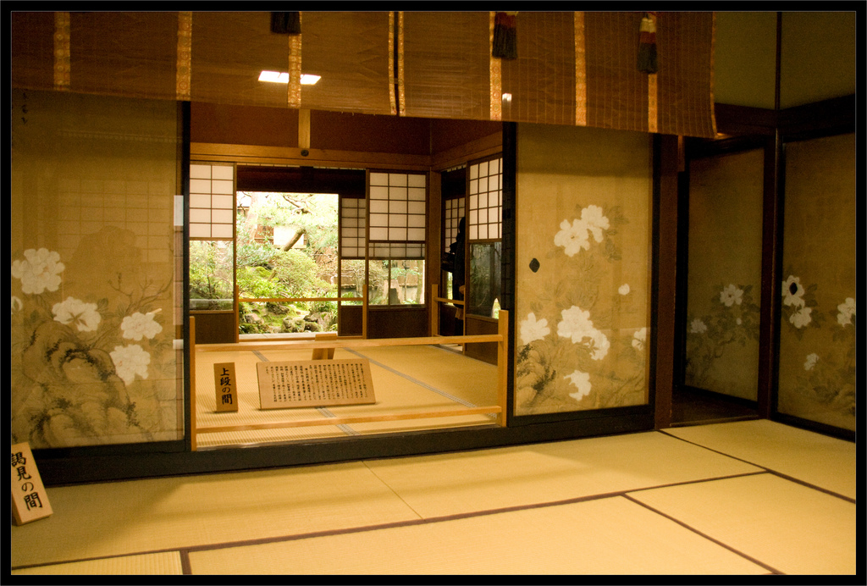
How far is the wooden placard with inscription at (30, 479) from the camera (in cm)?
245.3
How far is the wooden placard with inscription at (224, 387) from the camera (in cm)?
400.4
